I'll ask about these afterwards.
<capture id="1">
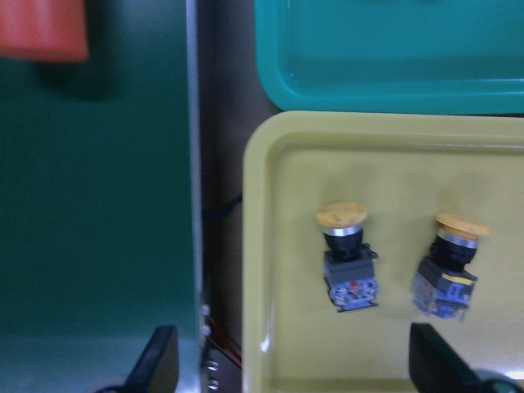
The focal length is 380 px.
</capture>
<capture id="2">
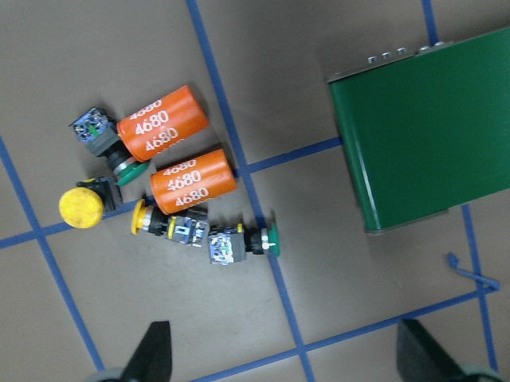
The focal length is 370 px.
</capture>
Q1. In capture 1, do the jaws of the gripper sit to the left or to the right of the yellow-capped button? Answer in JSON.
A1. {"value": "left"}

